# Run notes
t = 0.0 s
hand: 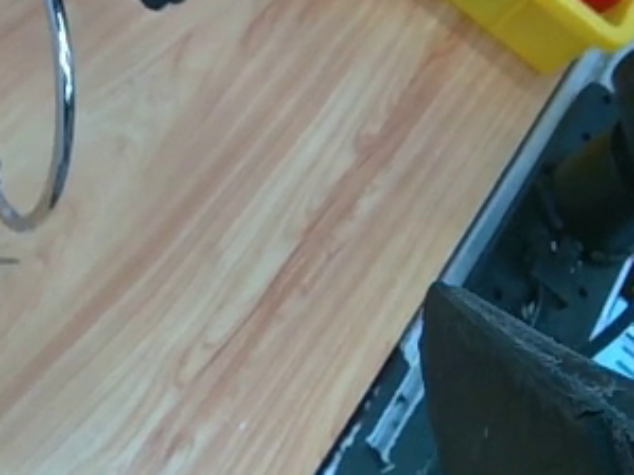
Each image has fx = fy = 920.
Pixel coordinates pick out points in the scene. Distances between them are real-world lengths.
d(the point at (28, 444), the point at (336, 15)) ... 31.2 centimetres
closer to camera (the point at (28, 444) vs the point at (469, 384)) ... the point at (469, 384)
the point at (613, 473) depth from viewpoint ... 9.4 centimetres
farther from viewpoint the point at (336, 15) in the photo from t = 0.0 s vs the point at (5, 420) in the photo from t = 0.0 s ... the point at (336, 15) in the photo from t = 0.0 s
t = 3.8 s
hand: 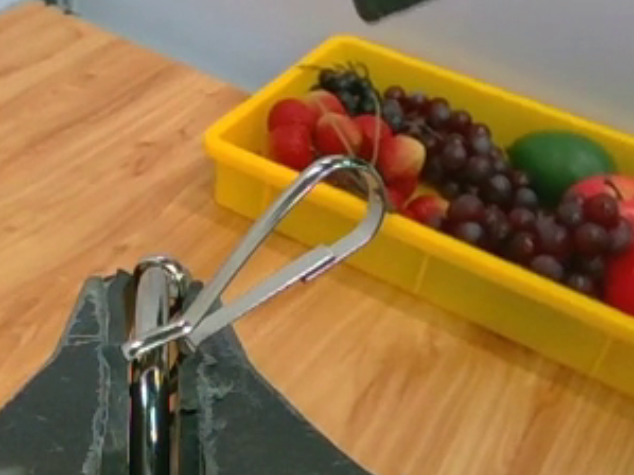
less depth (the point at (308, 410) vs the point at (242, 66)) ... the point at (308, 410)
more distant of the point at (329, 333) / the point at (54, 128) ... the point at (54, 128)
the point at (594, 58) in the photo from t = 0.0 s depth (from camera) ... 63.7 centimetres
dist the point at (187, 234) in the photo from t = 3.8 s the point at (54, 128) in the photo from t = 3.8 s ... 17.5 centimetres
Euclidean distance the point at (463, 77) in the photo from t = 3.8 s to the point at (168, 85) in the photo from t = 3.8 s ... 26.7 centimetres
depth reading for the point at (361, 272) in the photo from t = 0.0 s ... 48.7 centimetres
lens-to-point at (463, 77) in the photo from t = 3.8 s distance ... 82.9 centimetres
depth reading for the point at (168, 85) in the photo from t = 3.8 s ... 85.3 centimetres
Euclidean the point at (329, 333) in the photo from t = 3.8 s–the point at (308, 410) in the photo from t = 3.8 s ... 7.1 centimetres
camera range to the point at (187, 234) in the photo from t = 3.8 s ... 68.2 centimetres
